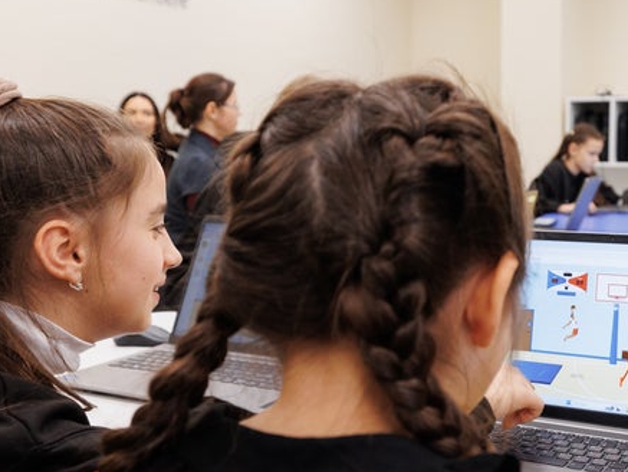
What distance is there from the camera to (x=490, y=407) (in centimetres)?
104

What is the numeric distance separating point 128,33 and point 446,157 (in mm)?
4283

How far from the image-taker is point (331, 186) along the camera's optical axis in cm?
58

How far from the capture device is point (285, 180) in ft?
1.94

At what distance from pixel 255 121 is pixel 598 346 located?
0.71m

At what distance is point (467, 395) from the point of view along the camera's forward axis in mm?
659

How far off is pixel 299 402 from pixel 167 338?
1279 mm

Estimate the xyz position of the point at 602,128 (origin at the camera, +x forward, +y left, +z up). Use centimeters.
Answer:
(569, -197, 73)

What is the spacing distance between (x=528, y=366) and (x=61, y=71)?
140 inches

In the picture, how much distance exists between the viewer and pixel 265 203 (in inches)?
23.6

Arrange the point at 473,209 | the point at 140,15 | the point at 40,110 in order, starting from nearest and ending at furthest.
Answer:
1. the point at 473,209
2. the point at 40,110
3. the point at 140,15

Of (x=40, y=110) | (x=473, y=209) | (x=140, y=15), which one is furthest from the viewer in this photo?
(x=140, y=15)

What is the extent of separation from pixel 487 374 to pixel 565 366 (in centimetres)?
57

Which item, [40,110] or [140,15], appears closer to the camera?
[40,110]

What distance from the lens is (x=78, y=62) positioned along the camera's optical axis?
174 inches

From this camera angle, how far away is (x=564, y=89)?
5652 millimetres

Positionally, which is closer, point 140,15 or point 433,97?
point 433,97

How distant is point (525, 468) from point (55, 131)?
672 millimetres

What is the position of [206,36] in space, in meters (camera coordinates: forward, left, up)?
(5.05, 0.56, 1.10)

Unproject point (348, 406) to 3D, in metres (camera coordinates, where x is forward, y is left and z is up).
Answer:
(0.59, -0.03, -0.11)

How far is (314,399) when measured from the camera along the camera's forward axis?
60cm

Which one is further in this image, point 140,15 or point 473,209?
point 140,15

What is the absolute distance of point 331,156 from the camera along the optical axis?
58 centimetres
